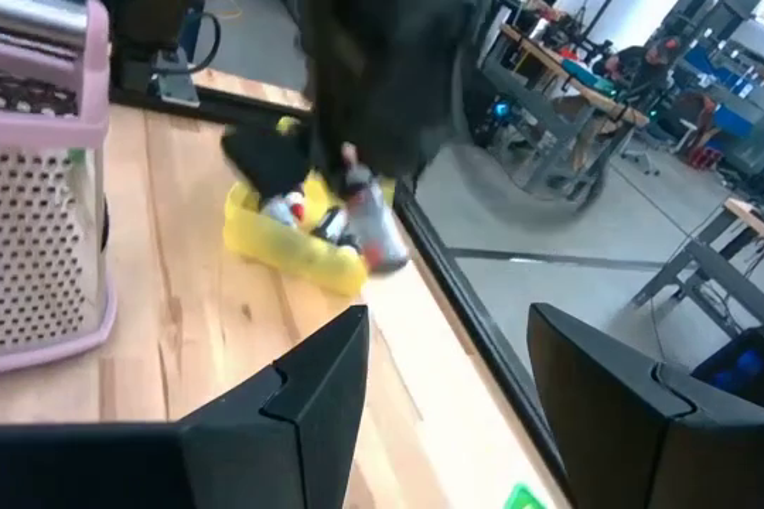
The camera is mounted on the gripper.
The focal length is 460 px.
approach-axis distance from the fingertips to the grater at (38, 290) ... 7.3 inches
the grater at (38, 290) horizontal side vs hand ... left
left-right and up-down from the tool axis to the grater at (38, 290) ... left: 10.5 inches, then down: 3.1 inches
